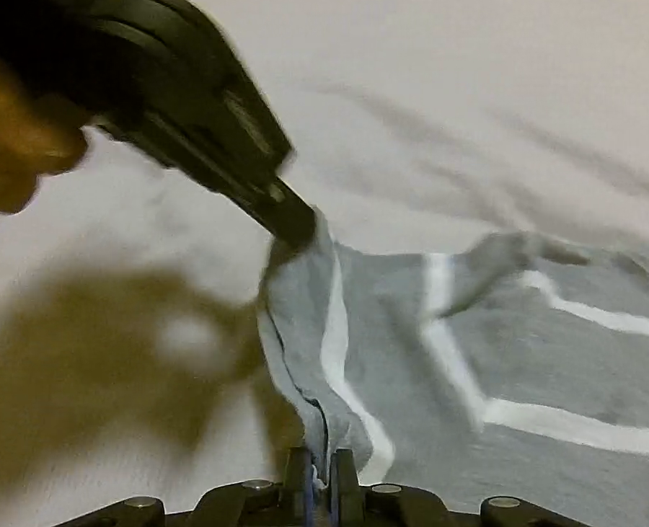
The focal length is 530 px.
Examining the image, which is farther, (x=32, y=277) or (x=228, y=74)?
(x=32, y=277)

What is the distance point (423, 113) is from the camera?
1.206 feet

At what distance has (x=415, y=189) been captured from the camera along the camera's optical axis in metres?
0.308

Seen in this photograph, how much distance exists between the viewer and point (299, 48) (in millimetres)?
454

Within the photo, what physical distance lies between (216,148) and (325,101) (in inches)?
9.05

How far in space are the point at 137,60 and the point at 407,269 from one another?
0.543ft

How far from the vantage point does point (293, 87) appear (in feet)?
1.301

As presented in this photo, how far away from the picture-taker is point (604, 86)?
416 millimetres

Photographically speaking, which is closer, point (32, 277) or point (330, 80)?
point (32, 277)

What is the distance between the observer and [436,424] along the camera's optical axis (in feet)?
0.664

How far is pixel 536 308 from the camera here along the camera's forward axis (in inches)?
9.58

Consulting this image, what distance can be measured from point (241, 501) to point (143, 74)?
0.385 feet

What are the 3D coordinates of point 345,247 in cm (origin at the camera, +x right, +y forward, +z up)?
(1.1, 27.3, 0.8)

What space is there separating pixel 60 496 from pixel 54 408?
0.150ft

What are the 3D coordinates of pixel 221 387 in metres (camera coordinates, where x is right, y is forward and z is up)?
(-0.044, 0.219, -0.052)

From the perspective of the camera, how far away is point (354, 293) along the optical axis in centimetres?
24.9

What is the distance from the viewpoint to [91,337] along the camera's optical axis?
0.243 metres

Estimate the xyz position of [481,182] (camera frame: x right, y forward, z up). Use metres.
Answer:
(0.095, 0.313, 0.051)

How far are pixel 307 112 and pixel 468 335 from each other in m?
0.211

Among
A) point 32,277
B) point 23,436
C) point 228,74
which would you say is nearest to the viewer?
point 228,74

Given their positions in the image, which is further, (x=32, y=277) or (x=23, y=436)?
(x=32, y=277)

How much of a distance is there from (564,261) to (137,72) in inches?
8.98

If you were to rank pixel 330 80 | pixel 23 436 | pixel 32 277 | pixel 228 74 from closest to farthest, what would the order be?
pixel 228 74 < pixel 23 436 < pixel 32 277 < pixel 330 80
